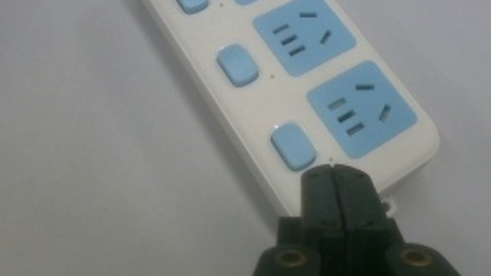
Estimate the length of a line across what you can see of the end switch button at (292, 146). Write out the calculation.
Real size: about 1.2 cm
Edges: (279, 155), (306, 138)
Size in the image = sqrt((306 - 279)^2 + (155 - 138)^2) = 32 px
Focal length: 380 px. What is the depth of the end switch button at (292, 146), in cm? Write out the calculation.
Distance = focal length * real size / size in the image = 380 * 1.2 / 32 = 14.2 cm
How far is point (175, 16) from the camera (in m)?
0.163
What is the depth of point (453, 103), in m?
0.192
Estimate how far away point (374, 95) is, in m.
0.156
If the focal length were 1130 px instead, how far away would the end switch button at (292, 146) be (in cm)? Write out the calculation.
Distance = focal length * real size / size in the image = 1130 * 1.2 / 32 = 42.4 cm
